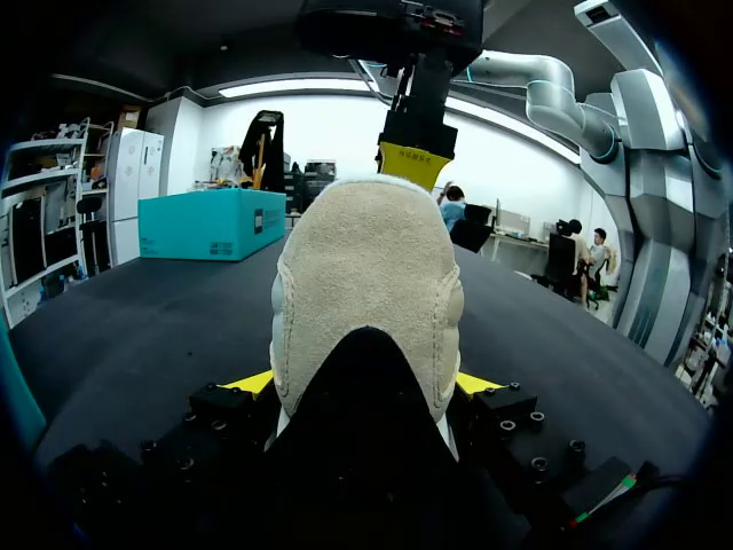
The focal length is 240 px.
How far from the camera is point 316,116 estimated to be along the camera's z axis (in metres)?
2.67

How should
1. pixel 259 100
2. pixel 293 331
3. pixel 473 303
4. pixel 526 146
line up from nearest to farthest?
pixel 293 331
pixel 473 303
pixel 259 100
pixel 526 146

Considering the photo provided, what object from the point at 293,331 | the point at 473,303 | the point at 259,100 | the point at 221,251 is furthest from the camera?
the point at 259,100

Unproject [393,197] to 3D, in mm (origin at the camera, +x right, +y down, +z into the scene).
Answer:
(10, -29, 81)

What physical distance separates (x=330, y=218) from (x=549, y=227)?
15.254ft

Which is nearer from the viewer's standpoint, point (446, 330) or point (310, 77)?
point (446, 330)

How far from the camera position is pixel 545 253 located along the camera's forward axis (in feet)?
11.03

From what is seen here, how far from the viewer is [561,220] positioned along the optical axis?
3.14 metres

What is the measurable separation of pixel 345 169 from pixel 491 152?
2.17 meters

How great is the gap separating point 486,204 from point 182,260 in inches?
143.42

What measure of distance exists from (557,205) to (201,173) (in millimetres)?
5856

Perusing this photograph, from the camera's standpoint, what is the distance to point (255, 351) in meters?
0.18

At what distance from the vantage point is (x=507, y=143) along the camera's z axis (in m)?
2.79

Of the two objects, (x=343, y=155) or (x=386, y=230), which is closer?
(x=386, y=230)

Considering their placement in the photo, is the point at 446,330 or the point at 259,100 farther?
the point at 259,100

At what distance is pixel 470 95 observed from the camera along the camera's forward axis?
230.0 centimetres

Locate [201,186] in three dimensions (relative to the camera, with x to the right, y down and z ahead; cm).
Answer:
(-239.8, -138.6, 276.2)

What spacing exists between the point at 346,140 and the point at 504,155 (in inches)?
92.84

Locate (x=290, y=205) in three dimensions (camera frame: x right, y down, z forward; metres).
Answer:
(-0.870, -0.879, 2.652)

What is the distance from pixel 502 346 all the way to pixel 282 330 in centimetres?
21.7

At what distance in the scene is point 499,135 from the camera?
2.76m

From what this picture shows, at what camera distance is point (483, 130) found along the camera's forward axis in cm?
274.4

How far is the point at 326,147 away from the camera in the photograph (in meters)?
2.81
